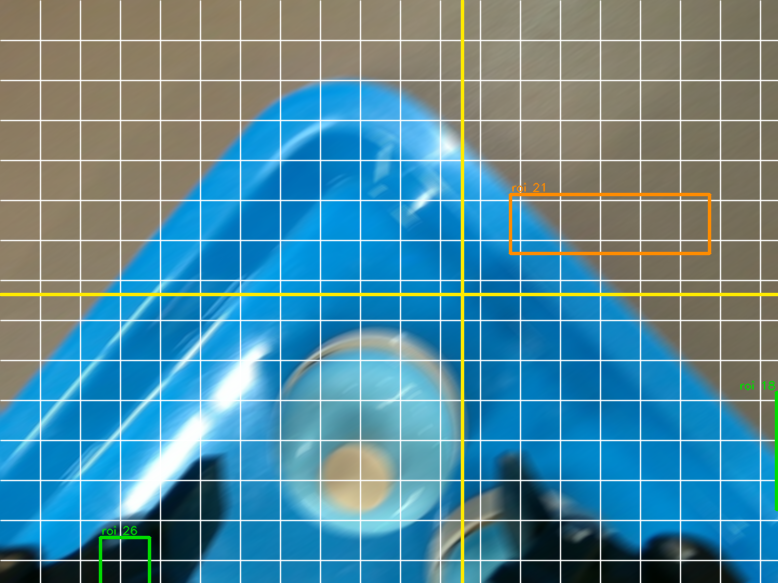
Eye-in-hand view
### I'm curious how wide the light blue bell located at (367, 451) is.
2.3 in

